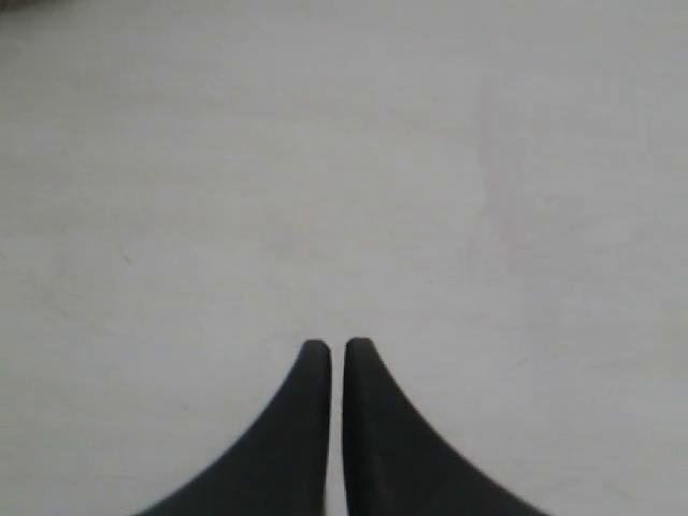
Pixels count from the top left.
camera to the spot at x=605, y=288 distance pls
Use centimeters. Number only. 34.1
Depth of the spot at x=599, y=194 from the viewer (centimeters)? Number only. 36.3
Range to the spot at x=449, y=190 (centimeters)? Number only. 35.7
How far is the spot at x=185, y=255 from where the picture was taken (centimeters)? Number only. 33.0
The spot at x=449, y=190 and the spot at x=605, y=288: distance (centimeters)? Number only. 11.6
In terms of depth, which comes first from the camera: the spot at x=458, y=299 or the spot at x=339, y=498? spot at x=339, y=498
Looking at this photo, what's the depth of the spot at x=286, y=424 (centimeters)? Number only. 8.1
